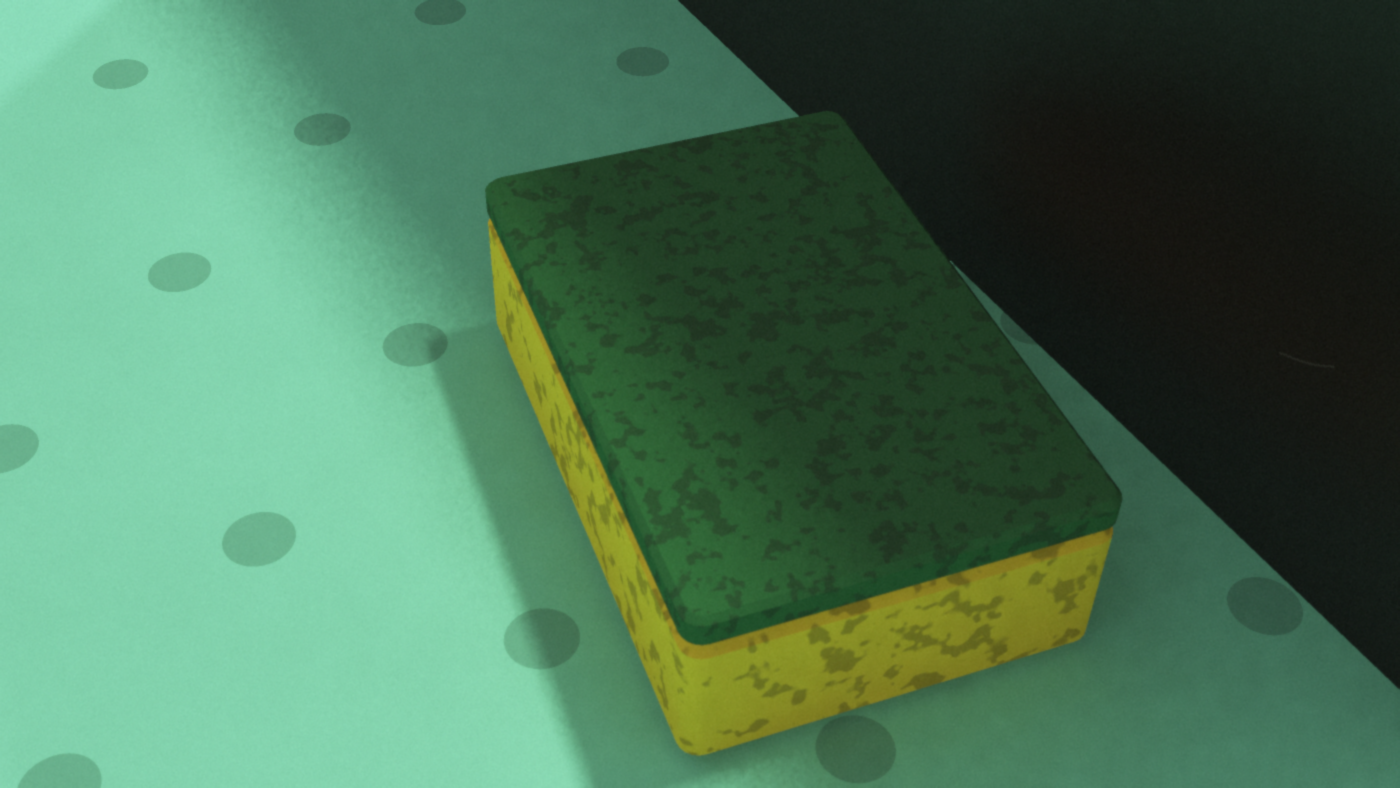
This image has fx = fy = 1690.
Of point 157,385 and the sponge located at 790,428, the one with the larger depth is point 157,385.
Straight-line distance, point 1297,139 to the sponge located at 790,428: 8 cm.
Point 969,263 appears at a camera distance of 32 cm.
The estimated depth of point 612,149 from the camera is 35 cm.
The z-distance from the camera to point 608,590 is 26 cm.
Comparing point 1201,468 and point 1235,24, the smaller distance from the camera belongs to point 1235,24.
Point 1297,139 appears at a camera distance of 23 cm.
